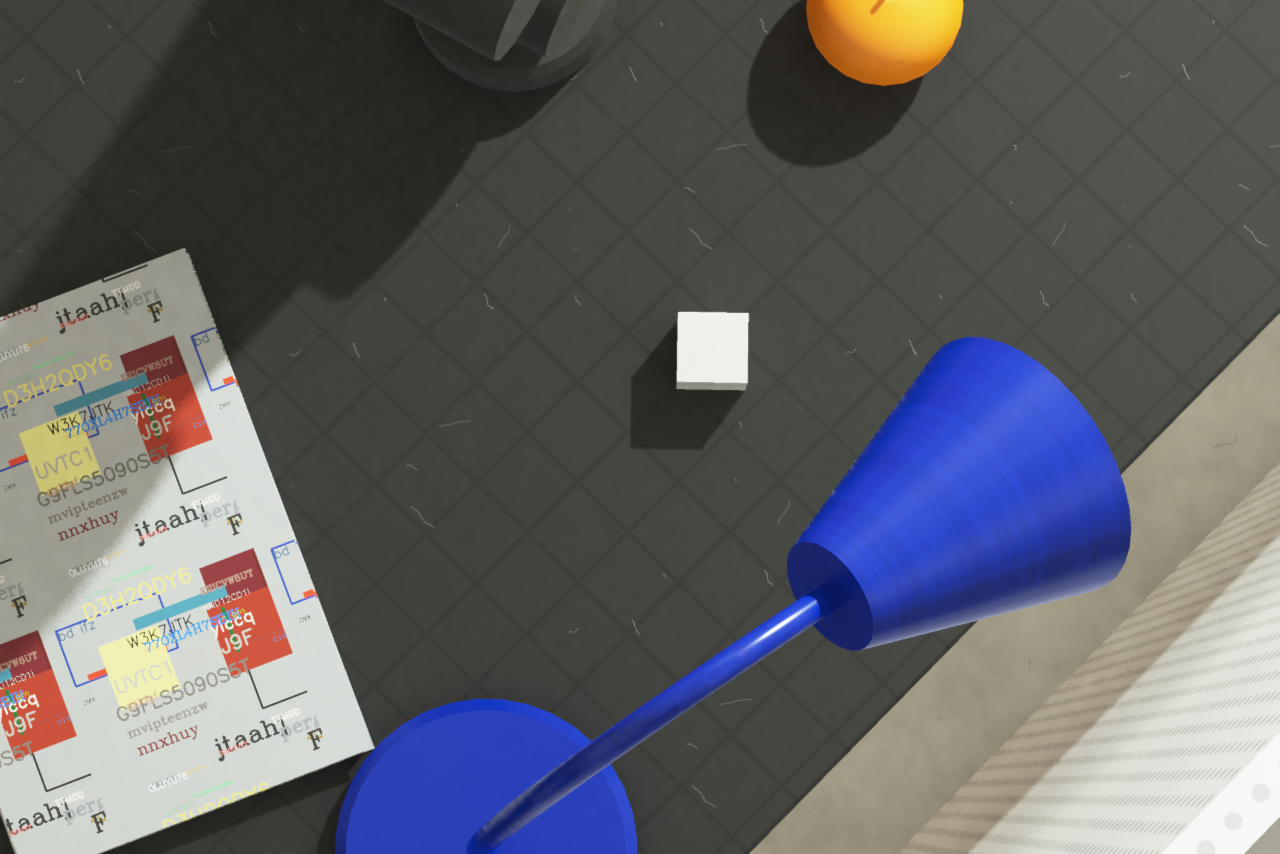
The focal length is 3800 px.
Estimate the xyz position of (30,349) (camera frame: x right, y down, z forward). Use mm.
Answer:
(-267, -34, 1661)

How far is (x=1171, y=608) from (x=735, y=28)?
626 millimetres

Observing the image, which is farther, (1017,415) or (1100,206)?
(1100,206)

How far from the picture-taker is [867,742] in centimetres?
242.1

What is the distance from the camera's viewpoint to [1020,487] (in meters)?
1.216

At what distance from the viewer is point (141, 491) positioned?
1.654 metres

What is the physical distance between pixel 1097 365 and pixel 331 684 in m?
0.364

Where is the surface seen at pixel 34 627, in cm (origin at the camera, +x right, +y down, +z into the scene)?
(-26.3, 8.7, 164.9)

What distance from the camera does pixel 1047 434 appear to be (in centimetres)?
122.0

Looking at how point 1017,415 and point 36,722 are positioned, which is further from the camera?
point 36,722

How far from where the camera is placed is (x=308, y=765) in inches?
64.68

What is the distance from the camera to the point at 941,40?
164.0 centimetres

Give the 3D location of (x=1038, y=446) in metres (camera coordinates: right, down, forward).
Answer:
(0.128, 0.006, 1.219)

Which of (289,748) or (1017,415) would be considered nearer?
(1017,415)

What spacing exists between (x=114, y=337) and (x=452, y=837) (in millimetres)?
264

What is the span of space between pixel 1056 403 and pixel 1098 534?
0.045m

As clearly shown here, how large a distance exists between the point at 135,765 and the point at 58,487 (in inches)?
4.95

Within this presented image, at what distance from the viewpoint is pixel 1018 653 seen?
2.427 m

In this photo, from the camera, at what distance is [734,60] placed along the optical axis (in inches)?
66.44

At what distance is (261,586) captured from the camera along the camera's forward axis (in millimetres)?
1650

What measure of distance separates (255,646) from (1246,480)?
968 millimetres
